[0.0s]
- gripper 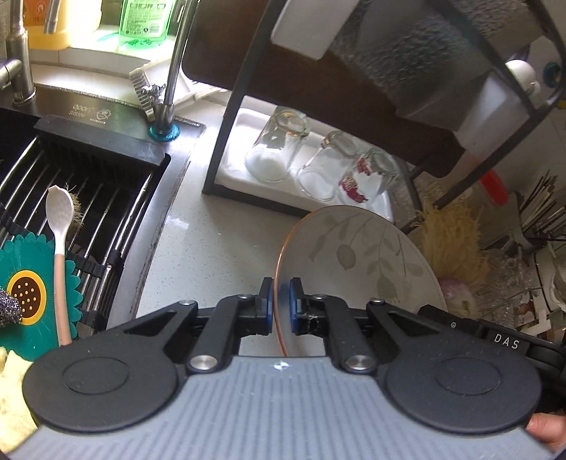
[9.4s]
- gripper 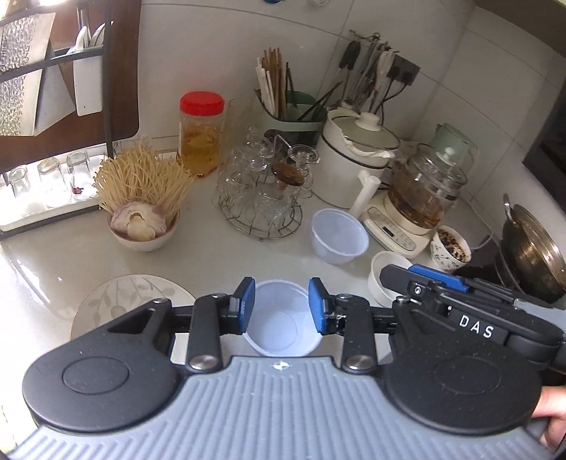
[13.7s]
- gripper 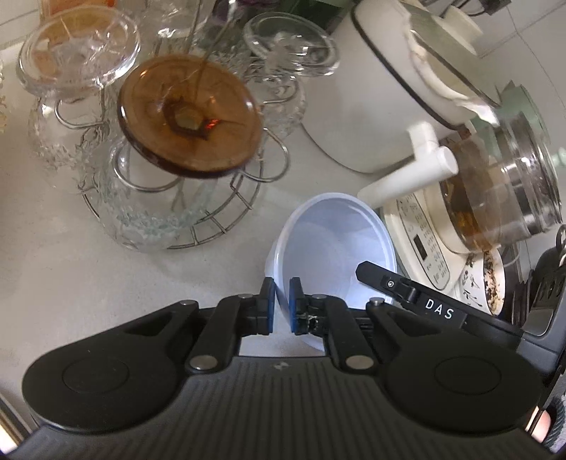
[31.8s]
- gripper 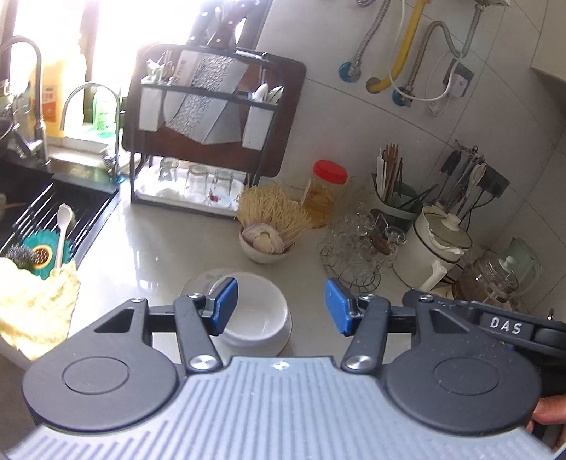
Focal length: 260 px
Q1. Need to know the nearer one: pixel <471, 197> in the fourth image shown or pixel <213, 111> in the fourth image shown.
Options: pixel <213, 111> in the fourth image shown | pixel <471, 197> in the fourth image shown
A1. pixel <213, 111> in the fourth image shown

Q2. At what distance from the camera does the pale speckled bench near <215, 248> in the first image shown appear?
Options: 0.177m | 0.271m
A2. 0.271m

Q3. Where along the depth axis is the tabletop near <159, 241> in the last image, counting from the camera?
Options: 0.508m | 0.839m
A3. 0.508m

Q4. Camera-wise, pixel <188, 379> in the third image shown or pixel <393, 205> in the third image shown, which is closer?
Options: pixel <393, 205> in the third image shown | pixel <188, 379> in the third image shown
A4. pixel <188, 379> in the third image shown

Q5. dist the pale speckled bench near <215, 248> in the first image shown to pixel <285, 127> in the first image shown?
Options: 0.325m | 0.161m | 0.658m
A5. 0.161m

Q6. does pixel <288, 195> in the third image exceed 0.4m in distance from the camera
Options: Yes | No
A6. No

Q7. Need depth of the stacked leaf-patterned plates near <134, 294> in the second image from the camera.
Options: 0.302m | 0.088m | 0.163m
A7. 0.302m

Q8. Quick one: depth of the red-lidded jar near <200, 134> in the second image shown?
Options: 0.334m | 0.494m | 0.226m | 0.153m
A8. 0.494m

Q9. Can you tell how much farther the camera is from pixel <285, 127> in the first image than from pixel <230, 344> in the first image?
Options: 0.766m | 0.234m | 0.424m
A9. 0.234m

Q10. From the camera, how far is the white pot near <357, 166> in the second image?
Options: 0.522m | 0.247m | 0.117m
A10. 0.522m

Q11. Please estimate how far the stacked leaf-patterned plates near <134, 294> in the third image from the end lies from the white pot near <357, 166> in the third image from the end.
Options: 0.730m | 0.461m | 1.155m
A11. 0.461m

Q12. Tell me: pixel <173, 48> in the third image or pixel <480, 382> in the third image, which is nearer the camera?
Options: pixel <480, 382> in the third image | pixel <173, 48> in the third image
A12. pixel <480, 382> in the third image

